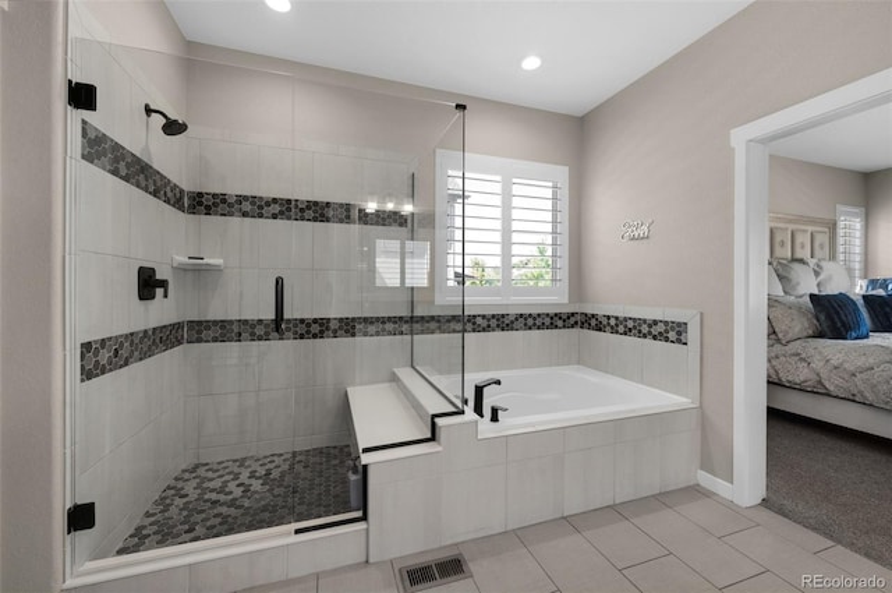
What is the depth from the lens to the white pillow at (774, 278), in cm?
382.2
